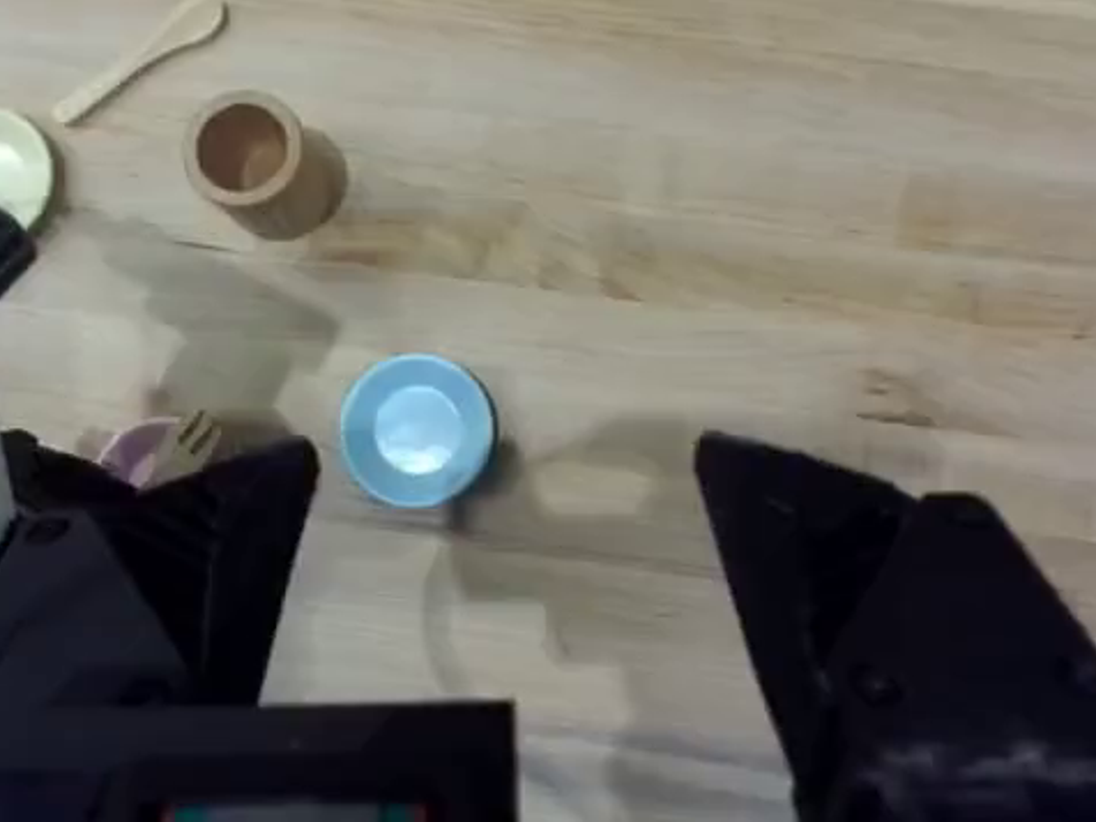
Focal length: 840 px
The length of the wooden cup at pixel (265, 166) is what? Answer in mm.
Approx. 79 millimeters.
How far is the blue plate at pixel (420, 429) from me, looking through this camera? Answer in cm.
Approx. 43.2 centimeters.
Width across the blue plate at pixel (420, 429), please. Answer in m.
Approx. 0.078 meters.
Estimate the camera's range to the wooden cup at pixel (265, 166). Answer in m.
Approx. 0.432 meters.
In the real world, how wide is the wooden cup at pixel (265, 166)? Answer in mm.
Approx. 53 millimeters.
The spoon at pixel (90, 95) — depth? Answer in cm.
Approx. 46.4 centimeters.
